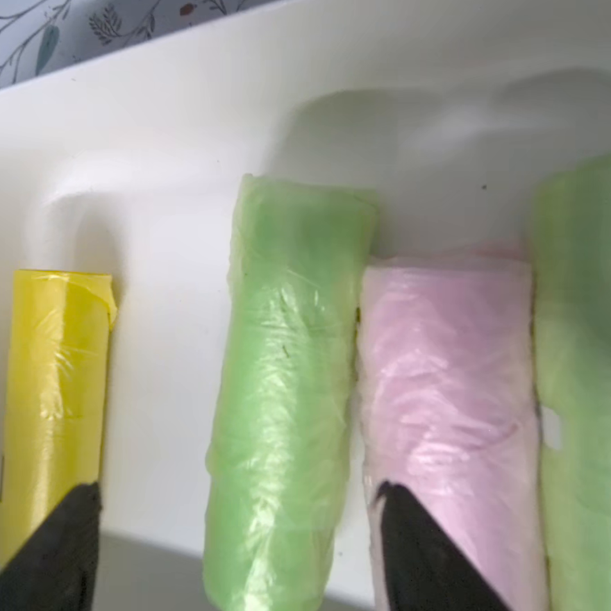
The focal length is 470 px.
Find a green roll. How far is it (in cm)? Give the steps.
Location: (283, 386)
Endpoints: (217, 399), (351, 414)
Size in the image = sqrt((351 - 217)^2 + (414 - 399)^2) = 135 px
Physical size ≈ 4.7 cm
Distance from the camera = focal length * physical size / size in the image = 470 * 4.7 / 135 = 16.4 cm
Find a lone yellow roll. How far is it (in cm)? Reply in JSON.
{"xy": [55, 378], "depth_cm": 21.1}
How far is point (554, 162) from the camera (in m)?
0.160
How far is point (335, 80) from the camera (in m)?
0.164
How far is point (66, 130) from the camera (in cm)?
21.2
